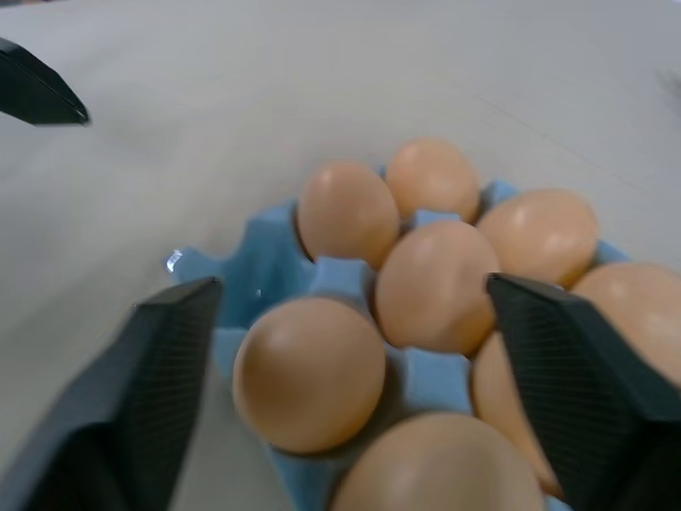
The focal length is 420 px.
Of pixel (297, 234) and pixel (568, 492), the more remote from the camera is pixel (297, 234).
Of pixel (182, 449) and pixel (292, 243), the more remote from the camera is pixel (292, 243).
Seen from the camera, of pixel (557, 364) and pixel (415, 293) the further one is pixel (415, 293).
Measured from the camera, pixel (313, 397) is 10.0 cm away.
The straight-line distance between pixel (568, 492) and pixel (313, 397) is 5.4 cm.
A string stretched from pixel (557, 364) to pixel (292, 243) would measure 10.5 cm.
